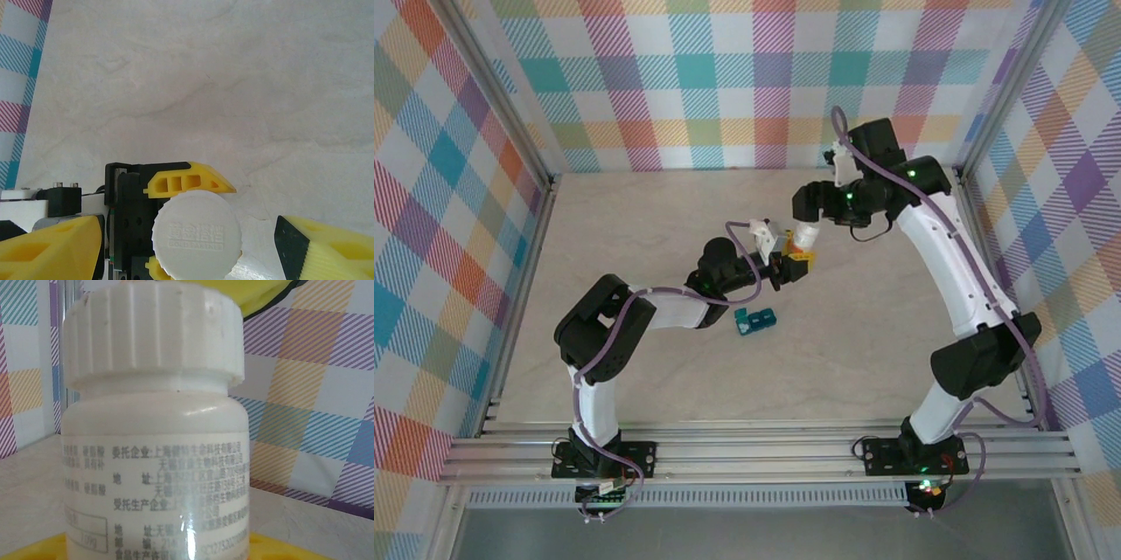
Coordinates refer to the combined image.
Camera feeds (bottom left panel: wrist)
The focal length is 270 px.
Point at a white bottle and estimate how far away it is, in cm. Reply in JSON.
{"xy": [150, 447], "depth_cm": 4.9}
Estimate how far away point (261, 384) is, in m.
0.544
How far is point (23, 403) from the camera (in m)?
0.578
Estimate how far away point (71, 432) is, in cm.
5.7
